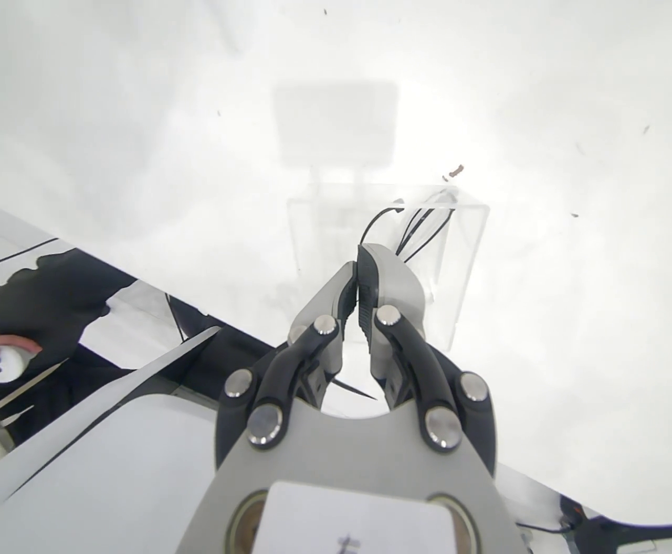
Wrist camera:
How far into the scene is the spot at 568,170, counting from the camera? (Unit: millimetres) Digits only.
129
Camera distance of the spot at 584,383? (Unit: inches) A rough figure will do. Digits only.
8
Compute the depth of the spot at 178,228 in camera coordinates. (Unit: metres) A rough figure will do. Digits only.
0.17
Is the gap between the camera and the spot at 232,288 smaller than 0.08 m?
No
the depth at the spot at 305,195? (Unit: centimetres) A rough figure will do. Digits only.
15
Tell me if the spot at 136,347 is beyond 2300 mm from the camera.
No
